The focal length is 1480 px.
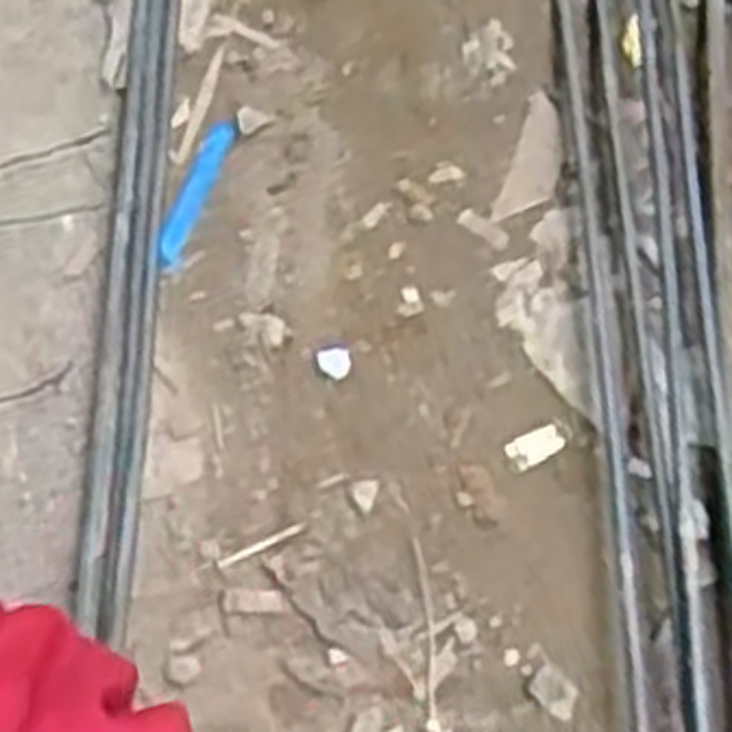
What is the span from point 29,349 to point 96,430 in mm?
54

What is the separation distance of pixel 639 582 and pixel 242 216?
265mm

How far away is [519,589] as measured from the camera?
711mm

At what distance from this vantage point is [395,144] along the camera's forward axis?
0.809 metres

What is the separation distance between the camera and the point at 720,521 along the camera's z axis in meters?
0.746

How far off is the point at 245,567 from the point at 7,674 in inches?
15.00

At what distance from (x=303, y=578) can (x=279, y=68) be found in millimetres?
292

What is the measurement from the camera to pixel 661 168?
839 mm

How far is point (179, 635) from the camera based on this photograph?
0.682 meters

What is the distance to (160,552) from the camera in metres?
0.699

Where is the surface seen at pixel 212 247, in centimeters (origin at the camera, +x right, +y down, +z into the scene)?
(-8.0, -6.2, 76.8)

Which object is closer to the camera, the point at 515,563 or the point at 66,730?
the point at 66,730

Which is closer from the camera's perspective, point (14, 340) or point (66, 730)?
point (66, 730)

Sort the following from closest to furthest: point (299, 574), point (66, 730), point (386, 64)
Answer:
point (66, 730) < point (299, 574) < point (386, 64)

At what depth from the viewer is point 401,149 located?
0.810 meters

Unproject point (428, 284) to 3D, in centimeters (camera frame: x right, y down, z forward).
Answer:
(3.2, -4.3, 78.6)

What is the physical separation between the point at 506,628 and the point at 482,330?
155 mm

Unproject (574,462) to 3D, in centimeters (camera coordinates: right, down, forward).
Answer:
(10.0, 4.6, 75.0)

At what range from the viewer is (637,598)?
71.6 cm

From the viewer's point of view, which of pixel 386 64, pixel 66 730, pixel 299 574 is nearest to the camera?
pixel 66 730

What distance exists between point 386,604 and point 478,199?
0.757 feet

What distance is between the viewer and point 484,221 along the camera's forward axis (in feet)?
2.631
